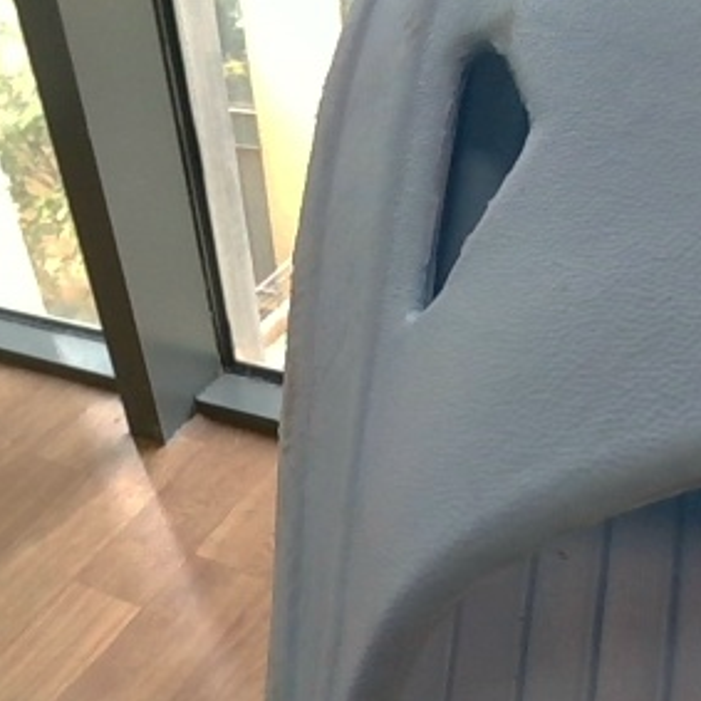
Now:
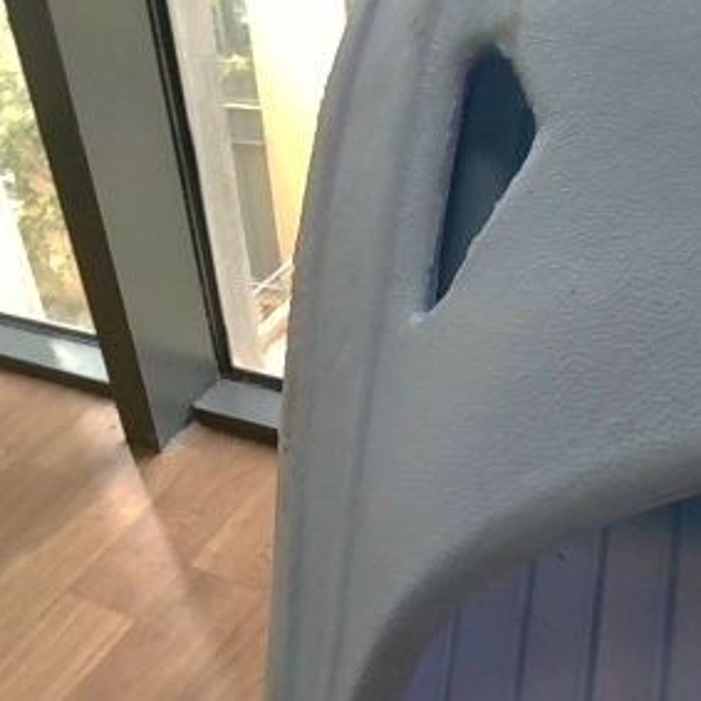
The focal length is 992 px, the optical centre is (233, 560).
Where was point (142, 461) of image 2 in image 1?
[146, 454]
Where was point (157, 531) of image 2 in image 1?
[162, 521]
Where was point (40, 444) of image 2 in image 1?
[45, 437]
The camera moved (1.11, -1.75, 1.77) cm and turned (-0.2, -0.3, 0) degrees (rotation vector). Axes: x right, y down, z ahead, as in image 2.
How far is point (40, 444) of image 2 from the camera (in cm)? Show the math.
Same point in image 1: (45, 437)
Lens distortion: small
Corrected for the turn = (45, 437) rotated by (0.2, 0.3, 0) degrees = (50, 434)
Parallax in x = 50 - 40 = 10 px
Pixels from centre = 50 - 233 = -183 px
Depth = (focal length × move right - pixels from centre × move ahead) / parallax = (992 × 1.11 - (-183) × 1.77) / 10 = (1101.12 - (-323.91)) / 10 = 1425.03 / 10 = 142.5 cm
